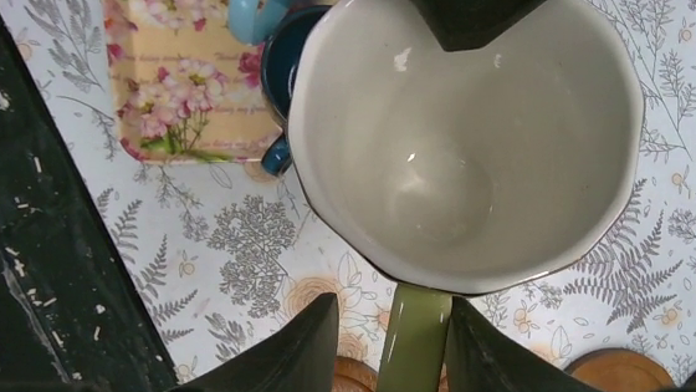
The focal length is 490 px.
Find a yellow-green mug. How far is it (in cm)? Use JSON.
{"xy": [472, 171], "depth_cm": 16.4}
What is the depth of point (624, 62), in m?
0.114
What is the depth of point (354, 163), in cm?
14.6
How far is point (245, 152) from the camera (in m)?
0.330
